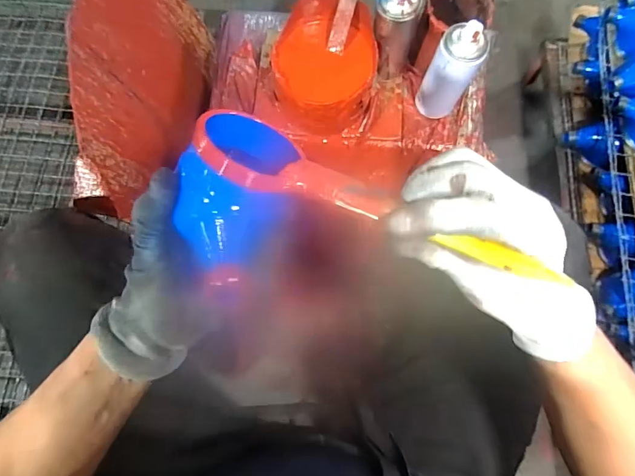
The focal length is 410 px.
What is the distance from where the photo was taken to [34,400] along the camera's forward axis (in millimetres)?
289

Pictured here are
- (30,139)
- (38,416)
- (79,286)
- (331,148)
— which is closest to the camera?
(38,416)

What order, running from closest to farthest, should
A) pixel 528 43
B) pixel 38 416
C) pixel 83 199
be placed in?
pixel 38 416
pixel 83 199
pixel 528 43

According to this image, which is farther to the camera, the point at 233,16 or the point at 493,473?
the point at 233,16

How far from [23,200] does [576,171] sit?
109.8 centimetres

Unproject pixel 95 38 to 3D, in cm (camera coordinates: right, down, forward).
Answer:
(-30.8, -27.8, 53.6)

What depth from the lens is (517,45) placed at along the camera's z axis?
0.988m

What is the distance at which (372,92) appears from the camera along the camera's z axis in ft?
2.093

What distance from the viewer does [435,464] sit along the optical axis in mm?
446

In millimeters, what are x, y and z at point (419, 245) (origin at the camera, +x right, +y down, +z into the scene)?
(59, 3, 244)

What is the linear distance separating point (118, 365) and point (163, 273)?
7.5 centimetres

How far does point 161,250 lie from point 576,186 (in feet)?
2.583

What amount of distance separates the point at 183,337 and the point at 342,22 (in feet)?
1.644

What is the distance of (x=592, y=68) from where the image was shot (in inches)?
30.98

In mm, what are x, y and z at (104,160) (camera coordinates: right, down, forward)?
(-253, -93, 471)

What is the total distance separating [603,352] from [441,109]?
1.557 feet

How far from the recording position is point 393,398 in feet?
1.539

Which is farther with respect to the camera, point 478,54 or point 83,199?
point 478,54

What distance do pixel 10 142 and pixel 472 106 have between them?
89.5cm

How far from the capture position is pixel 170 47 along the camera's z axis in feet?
2.332

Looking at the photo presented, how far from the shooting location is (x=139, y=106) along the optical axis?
2.039 feet

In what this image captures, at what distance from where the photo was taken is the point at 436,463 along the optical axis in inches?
17.56

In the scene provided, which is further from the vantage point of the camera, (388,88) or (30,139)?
(30,139)
